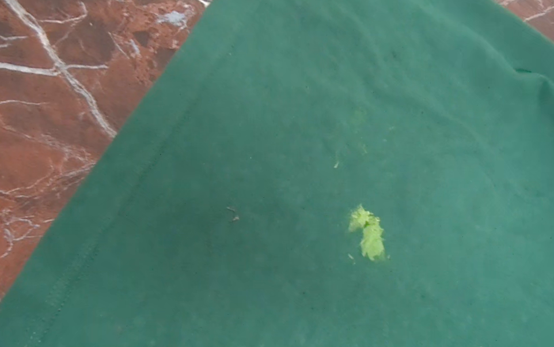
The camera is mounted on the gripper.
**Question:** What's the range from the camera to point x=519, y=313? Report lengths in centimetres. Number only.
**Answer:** 22.9

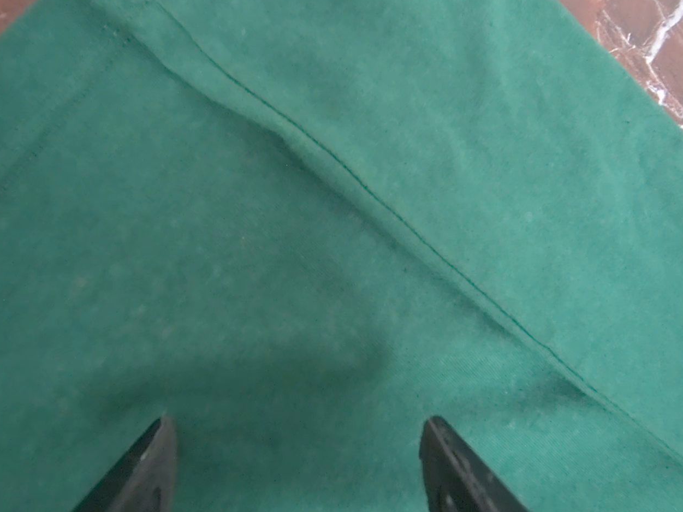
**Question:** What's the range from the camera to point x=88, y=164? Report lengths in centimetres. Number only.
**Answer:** 9.0

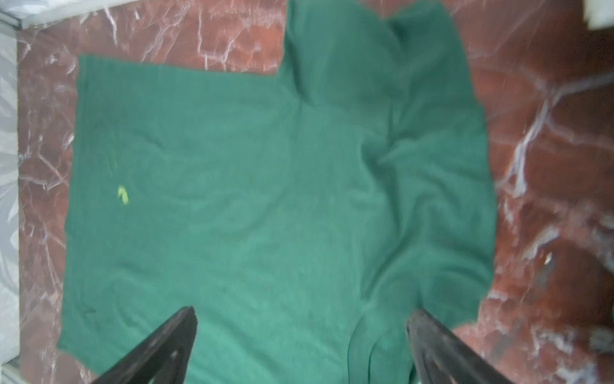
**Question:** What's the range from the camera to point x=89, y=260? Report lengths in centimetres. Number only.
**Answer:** 38.7

